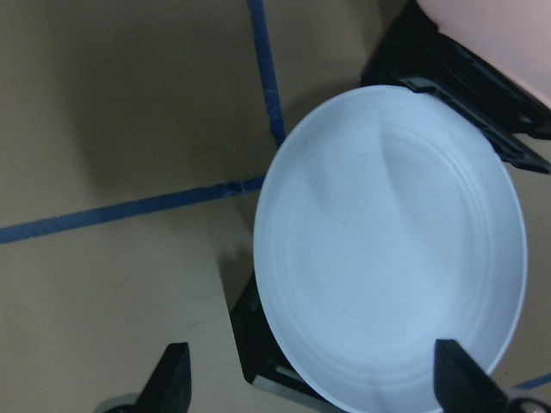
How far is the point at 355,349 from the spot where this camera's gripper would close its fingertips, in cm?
12.8

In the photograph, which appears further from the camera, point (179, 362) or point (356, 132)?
point (356, 132)

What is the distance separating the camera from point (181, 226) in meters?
0.272

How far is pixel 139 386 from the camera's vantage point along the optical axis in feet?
0.940

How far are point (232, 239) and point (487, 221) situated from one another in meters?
0.182

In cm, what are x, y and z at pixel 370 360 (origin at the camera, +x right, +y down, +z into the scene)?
(6.3, 10.7, 27.5)

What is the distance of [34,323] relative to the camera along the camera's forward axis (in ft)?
0.853

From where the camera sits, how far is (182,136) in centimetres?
26.2

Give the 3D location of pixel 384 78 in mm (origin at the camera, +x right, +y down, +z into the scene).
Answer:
(73, -89, 277)

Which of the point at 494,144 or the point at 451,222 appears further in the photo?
the point at 451,222

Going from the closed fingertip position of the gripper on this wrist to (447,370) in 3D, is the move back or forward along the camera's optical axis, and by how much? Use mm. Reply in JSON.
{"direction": "back", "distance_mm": 26}

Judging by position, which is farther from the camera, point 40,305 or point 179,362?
point 40,305

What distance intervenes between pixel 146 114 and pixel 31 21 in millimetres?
80

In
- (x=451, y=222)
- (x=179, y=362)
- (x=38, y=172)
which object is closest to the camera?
(x=179, y=362)

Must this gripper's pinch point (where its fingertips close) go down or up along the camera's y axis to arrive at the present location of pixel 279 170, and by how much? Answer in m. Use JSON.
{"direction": "up", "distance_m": 0.080}

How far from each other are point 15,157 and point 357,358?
0.832 ft

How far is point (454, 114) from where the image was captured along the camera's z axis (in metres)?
0.260

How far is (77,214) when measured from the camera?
25.5 cm

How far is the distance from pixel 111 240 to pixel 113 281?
0.094 ft

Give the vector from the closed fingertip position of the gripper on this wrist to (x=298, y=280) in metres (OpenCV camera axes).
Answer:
(0.001, -0.008, 0.106)

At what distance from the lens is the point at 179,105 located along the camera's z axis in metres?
0.258

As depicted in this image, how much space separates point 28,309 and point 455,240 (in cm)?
29.5

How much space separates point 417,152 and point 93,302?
24.3 cm

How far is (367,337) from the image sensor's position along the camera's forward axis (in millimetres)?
280

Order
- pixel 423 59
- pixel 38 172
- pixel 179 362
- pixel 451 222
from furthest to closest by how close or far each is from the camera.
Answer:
pixel 451 222, pixel 423 59, pixel 38 172, pixel 179 362

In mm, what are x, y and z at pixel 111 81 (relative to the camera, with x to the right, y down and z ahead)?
(-104, -77, 247)

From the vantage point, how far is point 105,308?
0.887ft
